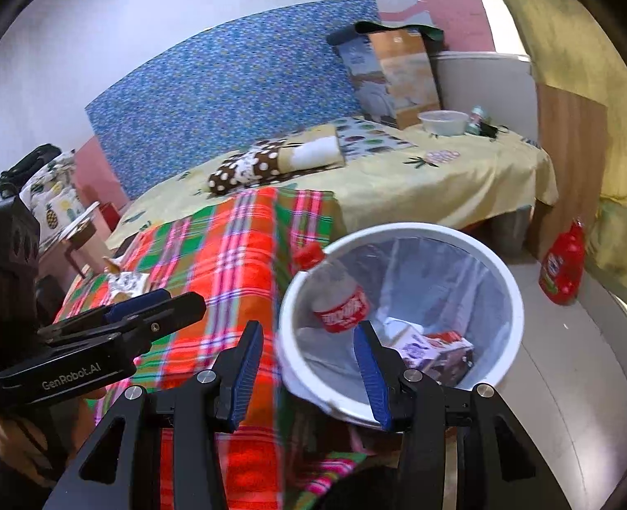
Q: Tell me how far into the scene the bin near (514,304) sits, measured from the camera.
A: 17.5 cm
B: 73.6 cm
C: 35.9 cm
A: A
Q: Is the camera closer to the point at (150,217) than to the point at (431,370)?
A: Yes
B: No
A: B
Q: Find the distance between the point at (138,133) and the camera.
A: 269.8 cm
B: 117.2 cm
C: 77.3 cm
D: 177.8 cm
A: B
